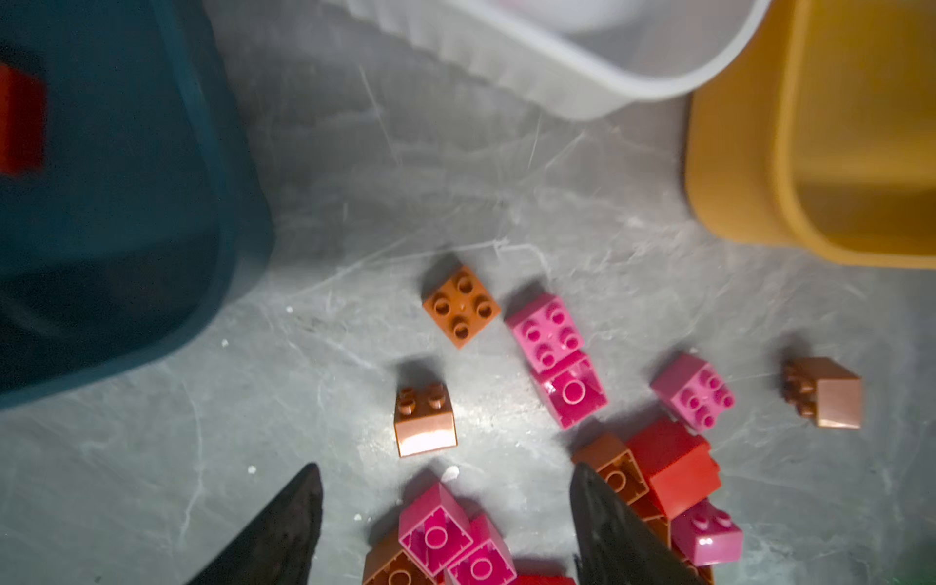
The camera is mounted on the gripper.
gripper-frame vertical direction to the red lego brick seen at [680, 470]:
down
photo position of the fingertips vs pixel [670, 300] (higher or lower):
lower
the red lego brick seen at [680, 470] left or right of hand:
right
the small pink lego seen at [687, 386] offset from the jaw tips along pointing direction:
9.4 cm
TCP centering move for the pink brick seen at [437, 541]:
left by 1.0 cm; down by 12.0 cm
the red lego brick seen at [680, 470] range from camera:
19.5 cm
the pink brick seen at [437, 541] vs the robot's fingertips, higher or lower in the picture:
lower
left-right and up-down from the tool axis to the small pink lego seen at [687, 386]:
right by 14.5 cm; down by 5.1 cm
